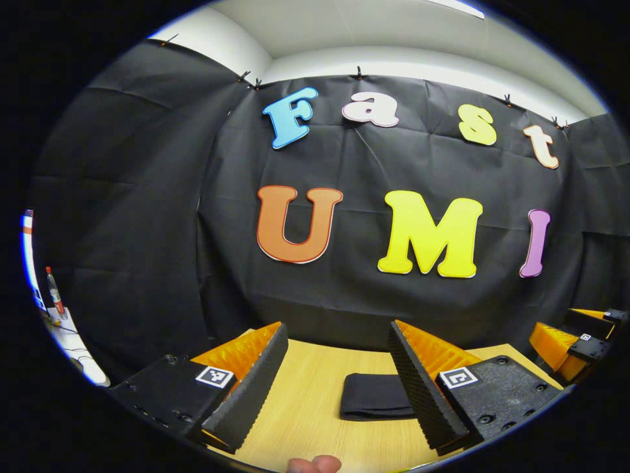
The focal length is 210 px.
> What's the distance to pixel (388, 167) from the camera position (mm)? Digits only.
648
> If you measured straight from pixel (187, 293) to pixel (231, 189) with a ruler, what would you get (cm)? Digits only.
53.4
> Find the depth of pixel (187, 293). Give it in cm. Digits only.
75.9
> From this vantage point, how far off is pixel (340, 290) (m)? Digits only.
0.675
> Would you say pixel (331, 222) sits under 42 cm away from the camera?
No
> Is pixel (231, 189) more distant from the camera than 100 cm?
No
